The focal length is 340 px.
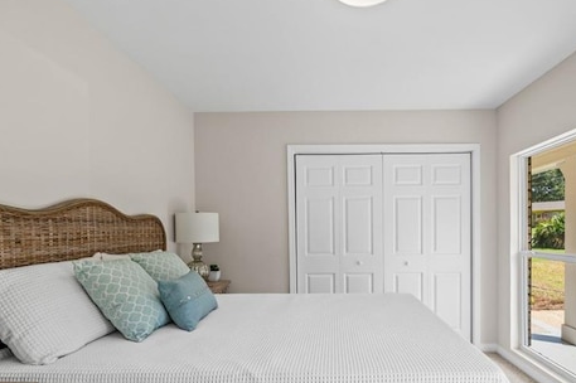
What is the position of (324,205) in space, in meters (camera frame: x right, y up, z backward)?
(0.41, -0.17, -3.60)

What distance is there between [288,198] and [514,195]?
2.26m

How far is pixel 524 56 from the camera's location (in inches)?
91.4

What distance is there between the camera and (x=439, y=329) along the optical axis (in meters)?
1.55

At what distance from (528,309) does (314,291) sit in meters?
2.09

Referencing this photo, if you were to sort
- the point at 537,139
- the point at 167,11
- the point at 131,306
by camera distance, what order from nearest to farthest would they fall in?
the point at 131,306 < the point at 167,11 < the point at 537,139

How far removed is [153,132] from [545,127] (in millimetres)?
3159

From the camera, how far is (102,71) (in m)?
2.36

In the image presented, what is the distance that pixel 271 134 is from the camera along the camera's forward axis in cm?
368

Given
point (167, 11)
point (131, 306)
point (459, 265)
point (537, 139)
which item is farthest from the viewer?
point (459, 265)

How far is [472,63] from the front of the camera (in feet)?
8.14

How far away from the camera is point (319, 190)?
3.62m

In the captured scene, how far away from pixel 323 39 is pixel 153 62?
1282 millimetres

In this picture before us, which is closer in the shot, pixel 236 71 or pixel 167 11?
pixel 167 11

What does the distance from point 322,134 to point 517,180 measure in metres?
2.00

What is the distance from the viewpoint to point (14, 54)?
177 centimetres

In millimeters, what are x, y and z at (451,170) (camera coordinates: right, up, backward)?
(1748, 216, -3445)

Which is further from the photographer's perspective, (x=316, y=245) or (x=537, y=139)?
(x=316, y=245)

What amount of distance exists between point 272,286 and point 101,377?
2420mm

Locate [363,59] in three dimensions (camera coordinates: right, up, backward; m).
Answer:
(0.56, 0.94, -2.50)

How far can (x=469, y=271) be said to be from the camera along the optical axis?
3.35 meters

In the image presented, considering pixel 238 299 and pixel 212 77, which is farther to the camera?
pixel 212 77

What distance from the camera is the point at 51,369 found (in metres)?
1.28
